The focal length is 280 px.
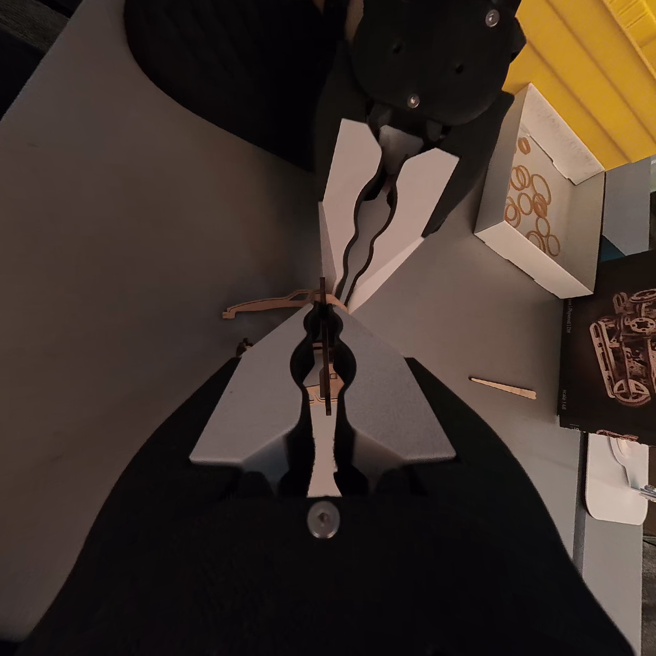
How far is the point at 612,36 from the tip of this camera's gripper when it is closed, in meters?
0.379

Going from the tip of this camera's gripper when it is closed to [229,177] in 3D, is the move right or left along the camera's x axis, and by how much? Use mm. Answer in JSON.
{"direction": "left", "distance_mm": 67}

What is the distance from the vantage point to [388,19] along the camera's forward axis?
125 mm

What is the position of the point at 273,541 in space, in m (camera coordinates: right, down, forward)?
(-0.009, 0.037, 0.047)

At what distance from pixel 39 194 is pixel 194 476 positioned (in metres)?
0.183

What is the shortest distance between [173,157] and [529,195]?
391 mm

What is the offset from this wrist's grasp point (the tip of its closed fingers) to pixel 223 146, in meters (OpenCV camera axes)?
(-0.071, -0.113, 0.037)

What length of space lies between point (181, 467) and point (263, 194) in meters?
0.188

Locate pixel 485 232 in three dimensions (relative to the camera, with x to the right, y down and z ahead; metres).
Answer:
(0.162, -0.098, 0.283)

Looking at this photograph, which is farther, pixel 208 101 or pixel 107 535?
pixel 208 101

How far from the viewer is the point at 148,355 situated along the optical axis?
0.529 ft

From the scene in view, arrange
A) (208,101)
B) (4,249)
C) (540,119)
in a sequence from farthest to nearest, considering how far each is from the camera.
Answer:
(540,119) > (208,101) > (4,249)

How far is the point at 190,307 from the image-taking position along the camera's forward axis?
173 millimetres

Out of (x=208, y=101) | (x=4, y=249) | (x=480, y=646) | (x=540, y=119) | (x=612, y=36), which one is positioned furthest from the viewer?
(x=540, y=119)

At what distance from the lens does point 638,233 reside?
1.547ft

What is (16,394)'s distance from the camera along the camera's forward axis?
13.6 centimetres

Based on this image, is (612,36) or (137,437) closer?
(137,437)

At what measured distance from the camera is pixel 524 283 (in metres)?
0.323

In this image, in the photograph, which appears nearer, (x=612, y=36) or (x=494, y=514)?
(x=494, y=514)

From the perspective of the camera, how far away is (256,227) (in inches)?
7.70

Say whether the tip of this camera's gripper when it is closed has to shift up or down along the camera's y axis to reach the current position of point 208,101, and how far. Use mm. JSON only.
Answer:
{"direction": "up", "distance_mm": 134}

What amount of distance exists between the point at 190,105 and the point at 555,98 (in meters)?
0.390

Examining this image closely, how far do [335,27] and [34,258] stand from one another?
26.2 cm

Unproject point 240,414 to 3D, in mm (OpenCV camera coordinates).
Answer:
(-24, 24, 75)

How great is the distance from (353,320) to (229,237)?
120 millimetres

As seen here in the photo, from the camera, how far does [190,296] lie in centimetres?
17.4

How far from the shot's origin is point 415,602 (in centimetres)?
4.1
